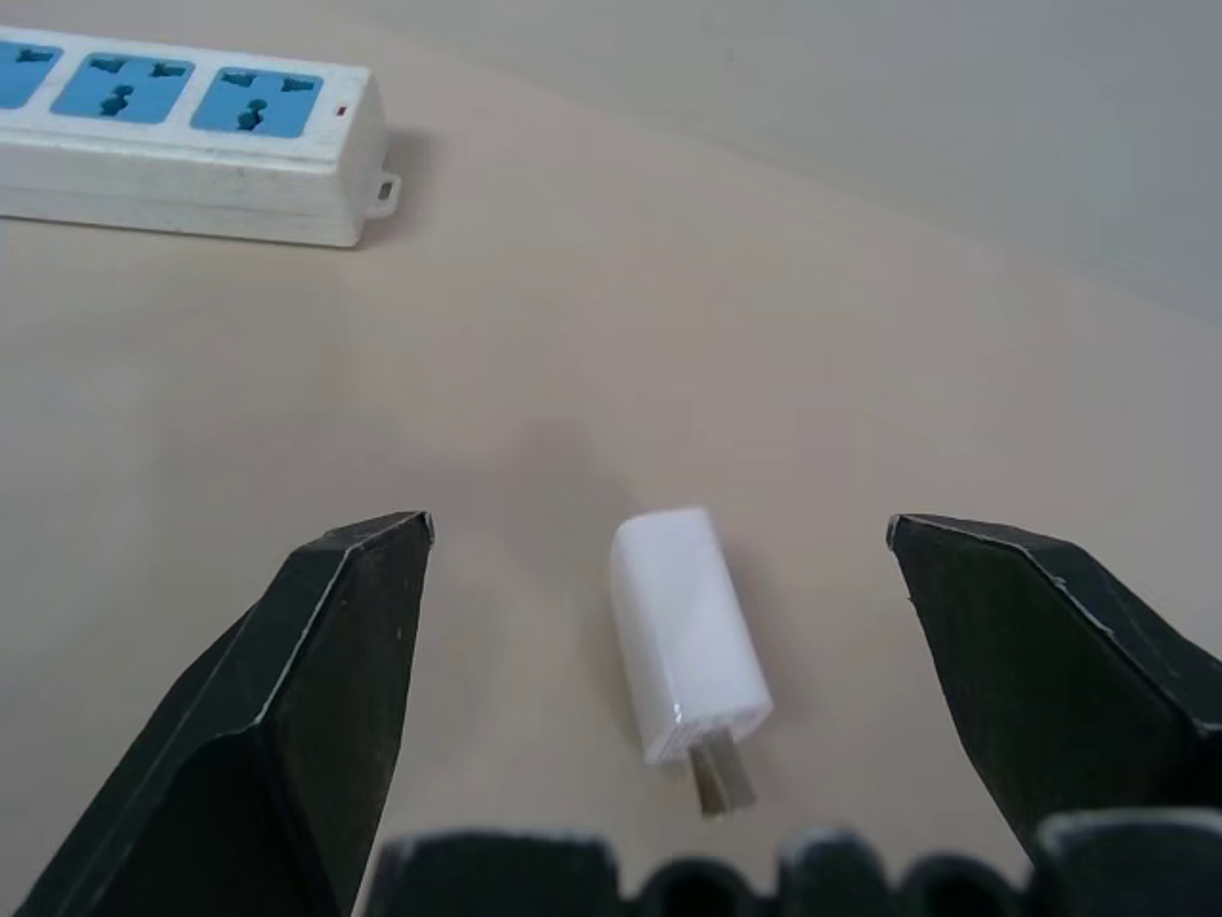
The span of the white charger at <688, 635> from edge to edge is 30 mm.
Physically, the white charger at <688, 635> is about 69 mm in length.
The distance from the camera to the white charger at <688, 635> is 169 mm.
